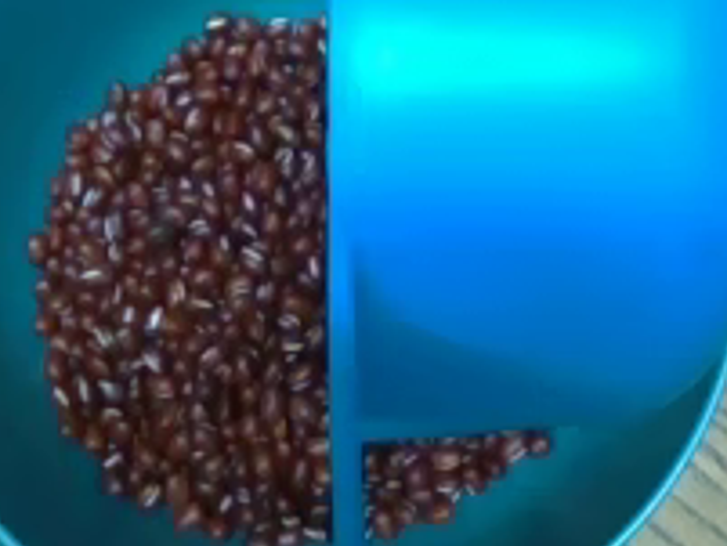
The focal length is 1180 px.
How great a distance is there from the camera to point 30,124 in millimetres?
268

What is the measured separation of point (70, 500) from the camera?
0.813 ft

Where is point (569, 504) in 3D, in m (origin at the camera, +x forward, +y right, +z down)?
(0.243, 0.043, 0.048)

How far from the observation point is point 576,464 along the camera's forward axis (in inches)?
9.97

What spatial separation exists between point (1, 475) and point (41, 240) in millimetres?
63

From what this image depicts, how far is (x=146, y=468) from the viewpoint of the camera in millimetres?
264

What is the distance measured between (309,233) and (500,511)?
3.04 inches

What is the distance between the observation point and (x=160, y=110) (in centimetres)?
28.1

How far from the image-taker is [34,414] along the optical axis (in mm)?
259

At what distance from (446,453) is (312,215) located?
0.208 feet

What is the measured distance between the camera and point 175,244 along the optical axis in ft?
0.89

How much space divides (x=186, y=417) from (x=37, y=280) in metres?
0.05

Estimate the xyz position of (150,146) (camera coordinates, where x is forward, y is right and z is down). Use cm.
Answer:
(27.8, -5.0, -3.0)

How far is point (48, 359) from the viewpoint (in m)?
0.27

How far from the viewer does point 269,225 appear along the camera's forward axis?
0.27 meters

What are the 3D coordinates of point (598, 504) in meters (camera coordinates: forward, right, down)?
(0.232, 0.047, 0.046)

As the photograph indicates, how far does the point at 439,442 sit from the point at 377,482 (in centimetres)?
1.7
